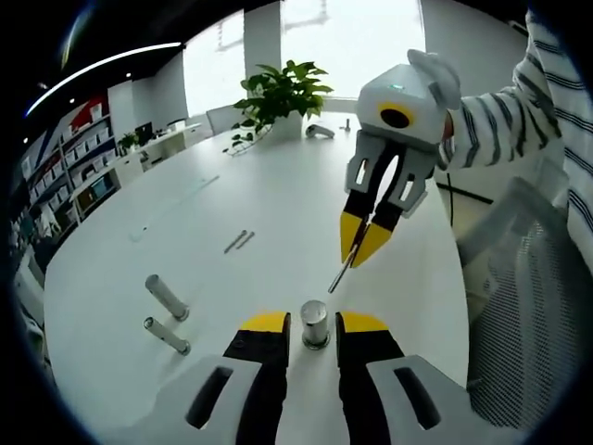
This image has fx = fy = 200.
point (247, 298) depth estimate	8.2 in
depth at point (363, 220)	6.8 in
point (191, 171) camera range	22.0 in
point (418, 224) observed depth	11.8 in
